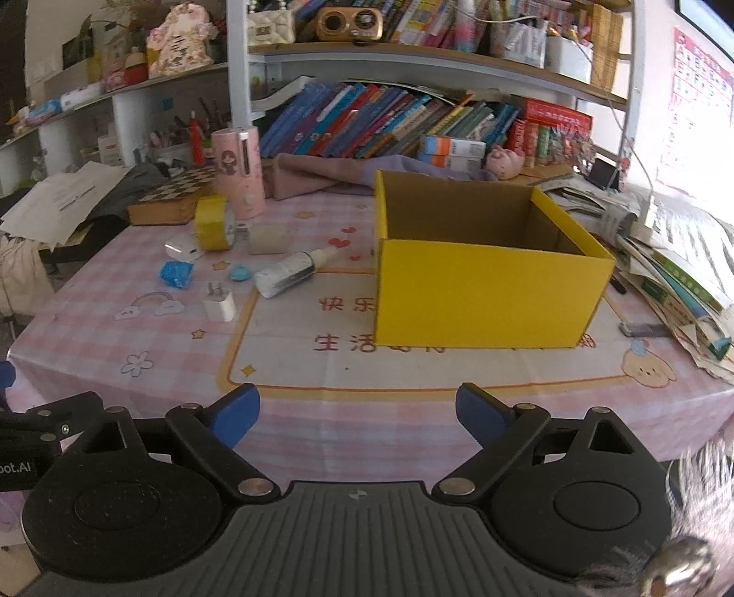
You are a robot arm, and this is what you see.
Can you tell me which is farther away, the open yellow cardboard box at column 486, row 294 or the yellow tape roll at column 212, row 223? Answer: yellow tape roll
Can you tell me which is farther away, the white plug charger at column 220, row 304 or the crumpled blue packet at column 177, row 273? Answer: crumpled blue packet
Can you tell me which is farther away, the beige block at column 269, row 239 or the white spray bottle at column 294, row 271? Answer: beige block
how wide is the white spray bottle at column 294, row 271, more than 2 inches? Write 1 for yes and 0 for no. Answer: 0
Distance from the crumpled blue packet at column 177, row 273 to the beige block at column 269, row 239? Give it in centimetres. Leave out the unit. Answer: 13.9
